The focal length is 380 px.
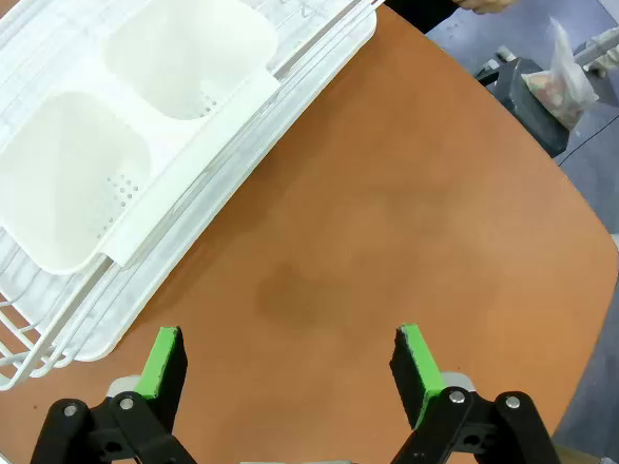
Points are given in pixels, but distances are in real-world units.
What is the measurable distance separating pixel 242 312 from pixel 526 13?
2.08 metres

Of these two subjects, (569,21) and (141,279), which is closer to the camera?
(141,279)

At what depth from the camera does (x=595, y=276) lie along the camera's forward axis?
1.233ft

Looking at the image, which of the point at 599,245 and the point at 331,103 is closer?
the point at 331,103

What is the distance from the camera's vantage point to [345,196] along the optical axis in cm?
32.1

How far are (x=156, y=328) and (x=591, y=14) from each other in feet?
9.40

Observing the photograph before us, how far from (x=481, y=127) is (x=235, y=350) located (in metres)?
0.32

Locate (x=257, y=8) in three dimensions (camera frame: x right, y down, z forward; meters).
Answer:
(-0.049, -0.215, 0.325)

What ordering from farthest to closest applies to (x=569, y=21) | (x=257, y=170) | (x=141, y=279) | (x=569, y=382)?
(x=569, y=21), (x=569, y=382), (x=257, y=170), (x=141, y=279)

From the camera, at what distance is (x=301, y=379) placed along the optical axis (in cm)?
30.0

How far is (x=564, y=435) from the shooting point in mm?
1252

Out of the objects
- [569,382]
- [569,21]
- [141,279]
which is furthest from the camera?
[569,21]

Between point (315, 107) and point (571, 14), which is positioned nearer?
point (315, 107)

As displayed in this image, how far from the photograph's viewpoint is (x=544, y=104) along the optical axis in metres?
0.88

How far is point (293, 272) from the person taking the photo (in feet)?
1.01

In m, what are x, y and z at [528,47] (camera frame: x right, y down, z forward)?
(1.054, -0.880, 1.474)

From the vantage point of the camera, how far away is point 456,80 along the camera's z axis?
358 millimetres

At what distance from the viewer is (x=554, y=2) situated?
63.45 inches

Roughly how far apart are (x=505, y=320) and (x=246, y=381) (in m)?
0.25

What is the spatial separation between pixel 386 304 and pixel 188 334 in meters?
0.17

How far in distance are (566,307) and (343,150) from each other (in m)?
0.31

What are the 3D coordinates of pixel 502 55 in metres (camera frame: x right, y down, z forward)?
(0.836, -0.762, 1.388)

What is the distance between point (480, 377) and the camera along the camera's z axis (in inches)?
13.06
